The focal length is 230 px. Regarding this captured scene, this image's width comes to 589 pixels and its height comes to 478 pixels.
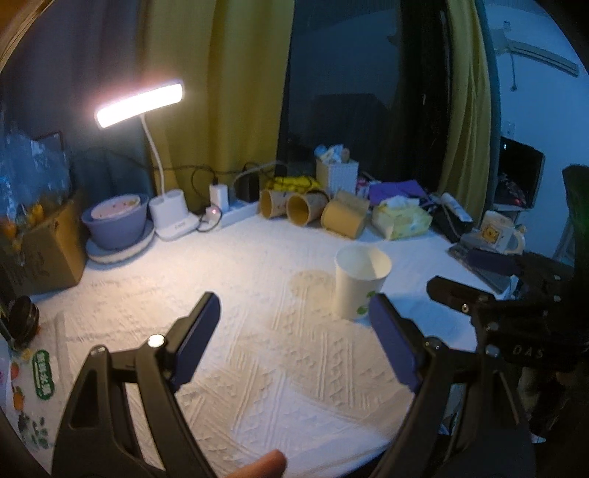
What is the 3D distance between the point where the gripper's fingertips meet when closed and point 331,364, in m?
0.149

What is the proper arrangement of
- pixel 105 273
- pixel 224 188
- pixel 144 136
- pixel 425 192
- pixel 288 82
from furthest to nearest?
1. pixel 425 192
2. pixel 288 82
3. pixel 224 188
4. pixel 144 136
5. pixel 105 273

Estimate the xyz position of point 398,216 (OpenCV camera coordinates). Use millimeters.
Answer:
(225, -48, 445)

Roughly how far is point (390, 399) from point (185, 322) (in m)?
0.222

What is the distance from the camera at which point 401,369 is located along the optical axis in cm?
7.3

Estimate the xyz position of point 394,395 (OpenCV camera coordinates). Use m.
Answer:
(0.110, 0.169, 0.182)

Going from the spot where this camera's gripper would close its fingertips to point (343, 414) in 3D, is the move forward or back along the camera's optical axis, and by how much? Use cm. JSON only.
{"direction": "forward", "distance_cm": 3.9}

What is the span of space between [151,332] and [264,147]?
1.592ft

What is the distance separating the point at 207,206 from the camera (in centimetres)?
52.8

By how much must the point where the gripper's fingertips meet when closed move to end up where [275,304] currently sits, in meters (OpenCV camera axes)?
(-0.023, 0.058, 0.174)

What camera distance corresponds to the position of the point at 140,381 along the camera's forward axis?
0.050 meters

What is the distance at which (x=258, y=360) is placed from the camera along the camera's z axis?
0.741 feet

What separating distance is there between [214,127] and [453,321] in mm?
613

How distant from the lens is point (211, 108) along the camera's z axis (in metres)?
0.441

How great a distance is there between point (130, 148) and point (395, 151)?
4.030 ft

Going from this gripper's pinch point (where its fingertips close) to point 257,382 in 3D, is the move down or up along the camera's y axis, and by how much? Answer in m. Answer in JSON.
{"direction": "down", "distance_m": 0.118}

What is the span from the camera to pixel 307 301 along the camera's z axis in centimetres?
31.3

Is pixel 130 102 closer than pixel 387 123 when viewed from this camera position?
Yes

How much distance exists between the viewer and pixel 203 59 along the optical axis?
36.9 cm

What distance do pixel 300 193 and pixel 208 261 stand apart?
0.840 feet

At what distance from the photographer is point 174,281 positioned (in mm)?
328

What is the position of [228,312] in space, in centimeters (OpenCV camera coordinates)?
(-8.7, 10.1, 28.6)

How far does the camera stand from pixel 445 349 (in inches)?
2.55

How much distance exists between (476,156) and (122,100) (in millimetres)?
1340

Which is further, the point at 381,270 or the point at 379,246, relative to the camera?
the point at 379,246

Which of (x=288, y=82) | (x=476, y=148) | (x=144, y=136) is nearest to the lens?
(x=144, y=136)
